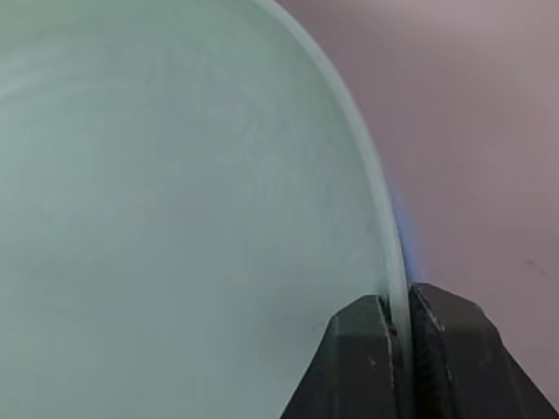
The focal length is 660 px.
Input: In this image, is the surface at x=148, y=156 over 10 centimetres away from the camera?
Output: Yep.
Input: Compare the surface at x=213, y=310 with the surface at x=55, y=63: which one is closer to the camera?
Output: The surface at x=213, y=310.
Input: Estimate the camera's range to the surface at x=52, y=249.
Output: About 15.2 centimetres.
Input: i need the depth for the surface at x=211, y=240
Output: About 13.0 centimetres.
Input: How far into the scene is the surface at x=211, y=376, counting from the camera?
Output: About 11.8 centimetres.
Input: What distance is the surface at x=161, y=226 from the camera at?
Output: About 13.8 centimetres.
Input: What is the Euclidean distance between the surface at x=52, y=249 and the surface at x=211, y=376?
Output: About 5.5 centimetres.
